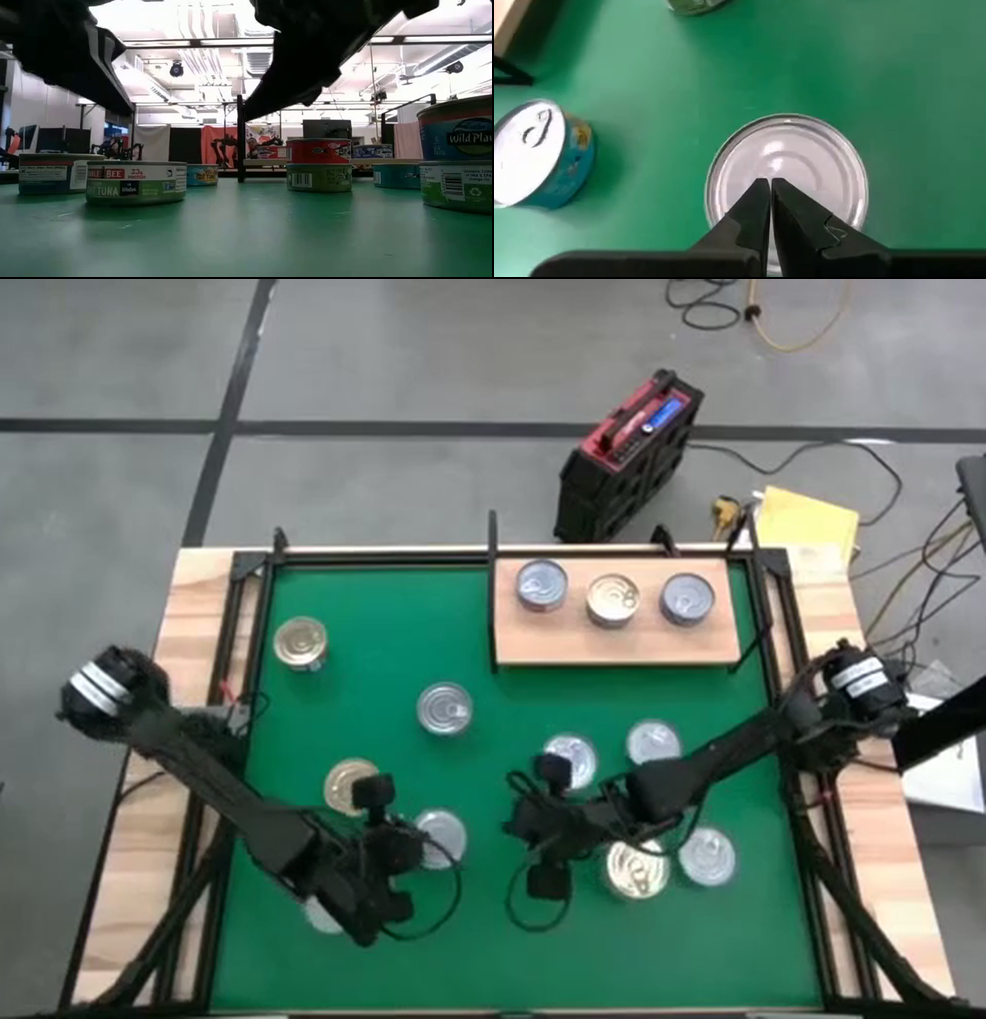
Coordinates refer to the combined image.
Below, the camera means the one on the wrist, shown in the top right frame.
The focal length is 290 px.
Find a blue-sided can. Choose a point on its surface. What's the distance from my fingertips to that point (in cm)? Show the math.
Where the fingertips would meet: at (770, 189), depth ≈ 11.0 cm
Blue-sided can: at (532, 155), depth ≈ 21.2 cm
Forward = object depth - fingertip depth = 21.2 - 11.0 = 10.2 cm
Right of the fingertips ≈ -16.7 cm
Down from the fingertips ≈ -0.7 cm
Straight-line distance = sqrt(forward^2 + right^2 + down^2) = sqrt(10.2^2 + (-16.7)^2 + (-0.7)^2) = 19.6 cm
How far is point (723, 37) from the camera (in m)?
0.24
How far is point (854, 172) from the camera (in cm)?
14.2
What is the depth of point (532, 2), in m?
0.35
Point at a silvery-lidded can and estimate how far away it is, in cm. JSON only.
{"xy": [814, 169], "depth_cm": 14.4}
